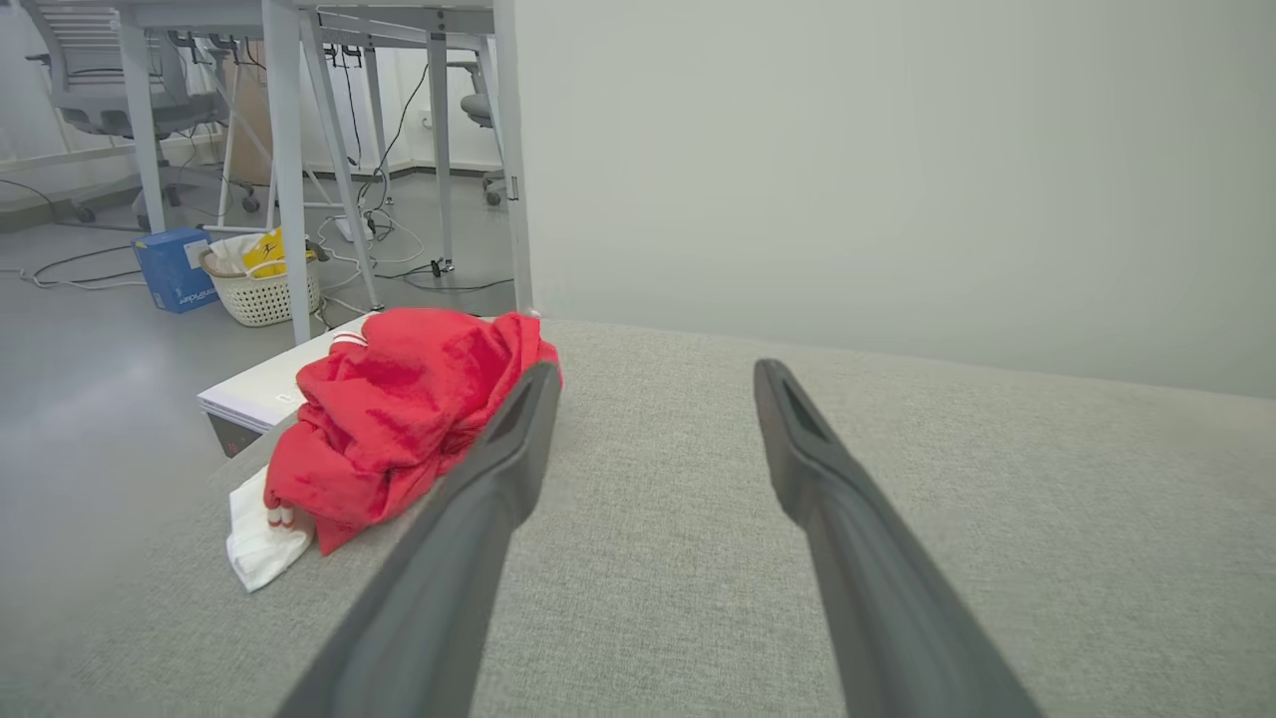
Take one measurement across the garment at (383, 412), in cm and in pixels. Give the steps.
Real size ~ 14.6 cm
Edge pixels: (287, 506), (480, 319)
Apparent size = sqrt((480 - 287)**2 + (506 - 319)**2) = 269 px
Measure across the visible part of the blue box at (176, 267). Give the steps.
Real size ~ 21.8 cm
Edge pixels: (168, 231), (187, 310)
Apparent size = sqrt((187 - 168)**2 + (310 - 231)**2) = 81 px
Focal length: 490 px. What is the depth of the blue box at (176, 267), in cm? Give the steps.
Depth = focal length * real size / apparent size = 490 * 21.8 / 81 = 131.9 cm
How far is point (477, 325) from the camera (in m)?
0.32
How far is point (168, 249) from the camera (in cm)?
124.9
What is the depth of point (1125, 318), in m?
0.61
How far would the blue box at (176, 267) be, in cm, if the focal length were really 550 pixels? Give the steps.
Depth = focal length * real size / apparent size = 550 * 21.8 / 81 = 148.0 cm
